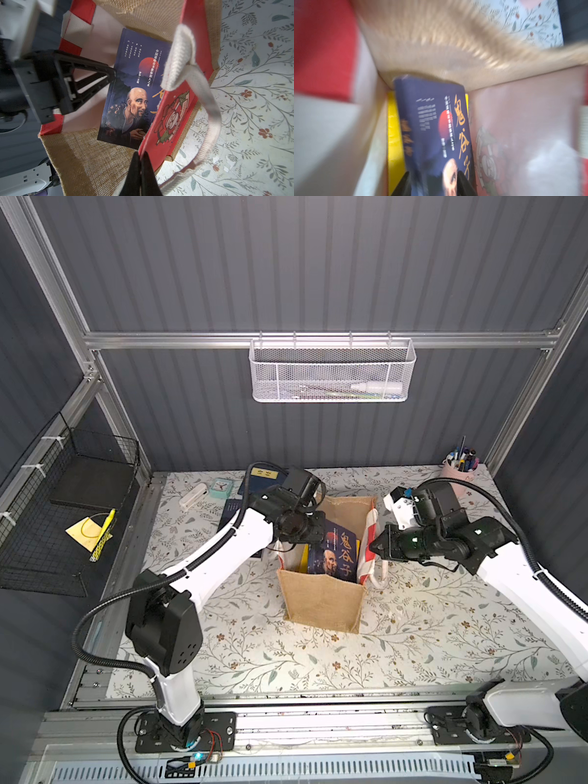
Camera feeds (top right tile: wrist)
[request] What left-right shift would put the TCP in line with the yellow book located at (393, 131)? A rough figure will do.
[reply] The arm's lateral step to align the jaws with the yellow book located at (393, 131) is 5cm to the left.
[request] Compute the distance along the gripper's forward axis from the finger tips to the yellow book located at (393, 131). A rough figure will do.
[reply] Ignoring sideways offset, the yellow book located at (393, 131) is ahead of the fingertips along the tool axis by 7cm.
